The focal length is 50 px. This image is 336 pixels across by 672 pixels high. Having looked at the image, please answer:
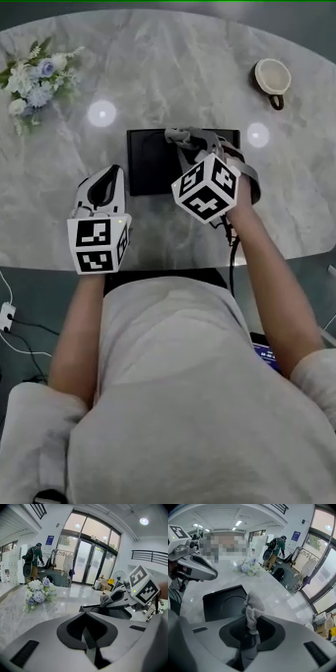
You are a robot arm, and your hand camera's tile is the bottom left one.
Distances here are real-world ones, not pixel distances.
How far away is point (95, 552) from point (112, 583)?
2142 millimetres

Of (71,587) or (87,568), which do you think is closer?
(71,587)

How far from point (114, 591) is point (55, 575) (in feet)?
6.787

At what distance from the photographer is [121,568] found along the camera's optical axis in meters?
2.725

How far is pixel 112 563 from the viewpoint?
9.531 ft

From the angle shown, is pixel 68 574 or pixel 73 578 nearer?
pixel 68 574

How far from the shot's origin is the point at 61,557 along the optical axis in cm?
199.9

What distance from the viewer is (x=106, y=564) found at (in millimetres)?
2839

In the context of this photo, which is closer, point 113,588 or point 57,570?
point 57,570

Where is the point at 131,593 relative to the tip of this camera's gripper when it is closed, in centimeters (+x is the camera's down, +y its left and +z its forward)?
(-3.8, -12.7, 0.3)

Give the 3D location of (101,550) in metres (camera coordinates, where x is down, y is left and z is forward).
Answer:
(-2.201, -1.009, 2.403)

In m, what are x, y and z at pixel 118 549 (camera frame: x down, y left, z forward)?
(-2.735, -2.438, 2.526)

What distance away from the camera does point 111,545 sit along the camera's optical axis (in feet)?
7.790

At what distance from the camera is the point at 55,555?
71.35 inches

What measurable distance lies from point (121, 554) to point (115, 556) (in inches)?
15.70

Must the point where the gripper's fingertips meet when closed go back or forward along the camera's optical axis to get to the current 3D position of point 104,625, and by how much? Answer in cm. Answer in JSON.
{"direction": "back", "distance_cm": 5.5}

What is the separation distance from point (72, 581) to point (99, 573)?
1.711 metres

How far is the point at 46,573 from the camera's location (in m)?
1.652

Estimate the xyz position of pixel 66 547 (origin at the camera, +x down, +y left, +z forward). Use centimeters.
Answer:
(-200.1, 85.5, 197.3)

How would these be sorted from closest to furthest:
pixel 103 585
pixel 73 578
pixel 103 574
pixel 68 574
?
pixel 68 574
pixel 103 585
pixel 73 578
pixel 103 574

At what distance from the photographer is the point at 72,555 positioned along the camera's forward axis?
2067 millimetres

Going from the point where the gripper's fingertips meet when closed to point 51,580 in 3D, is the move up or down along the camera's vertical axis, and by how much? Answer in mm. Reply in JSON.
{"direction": "up", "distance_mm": 333}

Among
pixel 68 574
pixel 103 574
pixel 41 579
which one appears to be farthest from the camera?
pixel 103 574

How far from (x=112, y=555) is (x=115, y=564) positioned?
664 millimetres

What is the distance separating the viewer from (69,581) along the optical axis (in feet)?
7.438

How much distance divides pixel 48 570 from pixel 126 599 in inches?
88.54

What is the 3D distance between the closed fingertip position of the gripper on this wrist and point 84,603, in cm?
22.4
